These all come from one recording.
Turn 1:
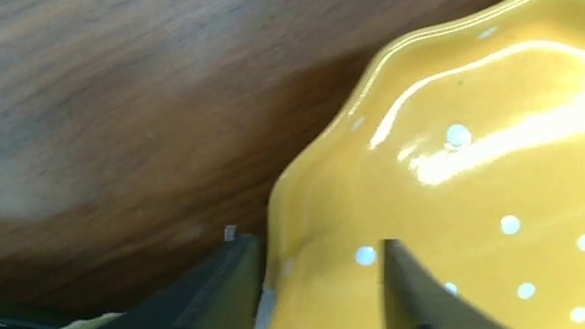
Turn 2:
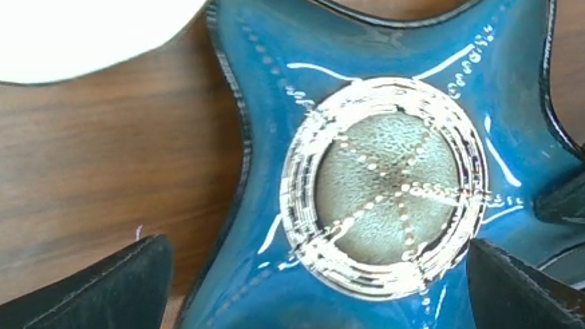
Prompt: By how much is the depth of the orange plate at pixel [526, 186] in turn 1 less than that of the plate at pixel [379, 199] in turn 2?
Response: 5.2 cm

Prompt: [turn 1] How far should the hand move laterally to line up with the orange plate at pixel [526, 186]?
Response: 7.0 cm right

